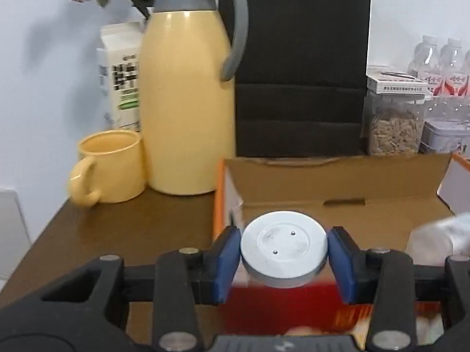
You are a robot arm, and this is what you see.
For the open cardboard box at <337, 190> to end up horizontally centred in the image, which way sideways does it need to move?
left

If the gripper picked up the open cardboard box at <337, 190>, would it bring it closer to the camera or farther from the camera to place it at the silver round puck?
closer

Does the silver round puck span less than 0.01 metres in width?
No.

